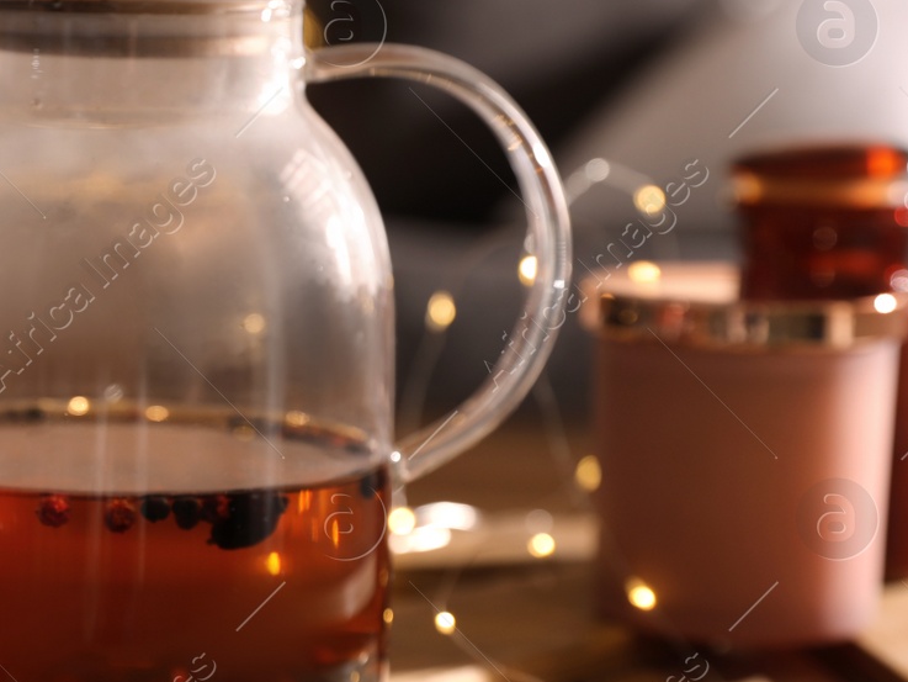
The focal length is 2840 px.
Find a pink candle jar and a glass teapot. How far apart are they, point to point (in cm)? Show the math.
Pink candle jar: at (742, 456), depth: about 76.6 cm
Glass teapot: at (133, 355), depth: about 67.6 cm
Offset across the image: about 16.8 cm
Depth offset = 76.6 - 67.6 = 9.0 cm
Distance = sqrt(offset across the image^2 + depth offset^2) = sqrt(16.8^2 + 9.0^2) = 19.1 cm
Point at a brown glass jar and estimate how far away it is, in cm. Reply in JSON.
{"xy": [827, 221], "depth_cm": 81.7}
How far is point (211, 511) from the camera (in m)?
0.654
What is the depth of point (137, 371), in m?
0.677
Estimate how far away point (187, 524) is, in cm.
65.2
